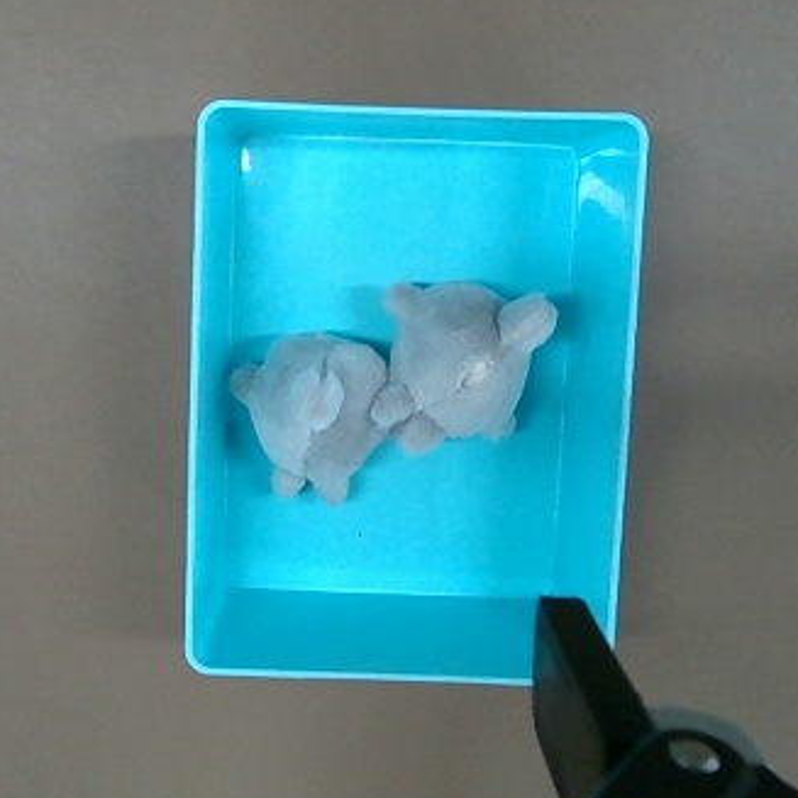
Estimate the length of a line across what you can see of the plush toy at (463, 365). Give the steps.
Actual size ~ 9.4 cm
Endpoints: (454, 438), (474, 283)
Size in the image = sqrt((474 - 454)**2 + (438 - 283)**2) = 156 px
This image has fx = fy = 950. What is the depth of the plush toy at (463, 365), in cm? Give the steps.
Depth = focal length * actual size / size in the image = 950 * 9.4 / 156 = 57.2 cm
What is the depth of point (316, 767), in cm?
64.5
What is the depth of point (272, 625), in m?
0.59
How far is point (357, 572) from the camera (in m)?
0.63
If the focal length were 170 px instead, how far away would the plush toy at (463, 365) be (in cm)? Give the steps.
Depth = focal length * actual size / size in the image = 170 * 9.4 / 156 = 10.2 cm
